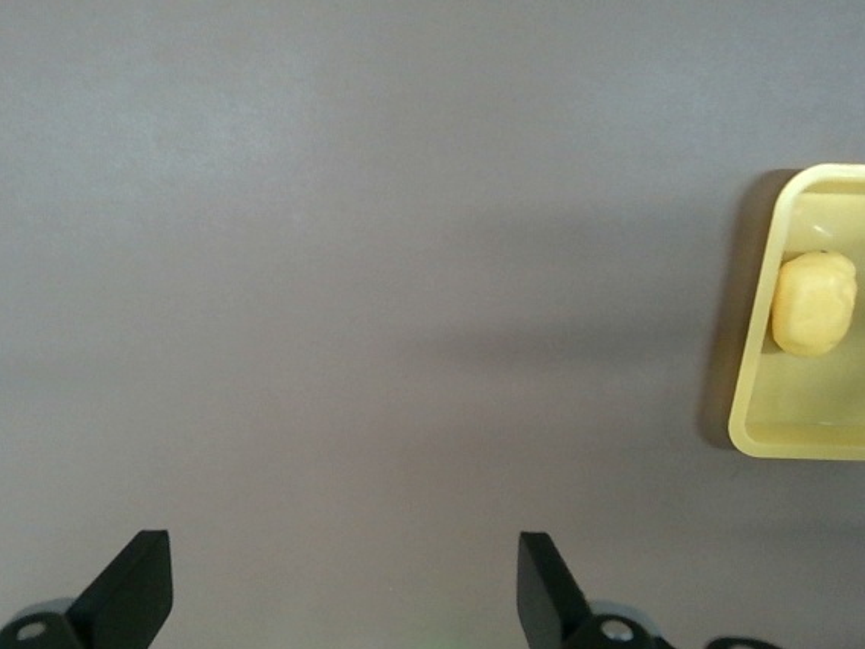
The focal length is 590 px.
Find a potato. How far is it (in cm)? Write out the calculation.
Pixel: (815, 288)
Edge pixels: (814, 252), (814, 355)
Size in the image = 355 - 252 = 103 px
Physical size: about 8.7 cm
Depth = focal length * physical size / size in the image = 590 * 8.7 / 103 = 49.8 cm
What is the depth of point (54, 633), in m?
0.10
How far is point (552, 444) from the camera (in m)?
0.57
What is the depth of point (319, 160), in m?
0.50
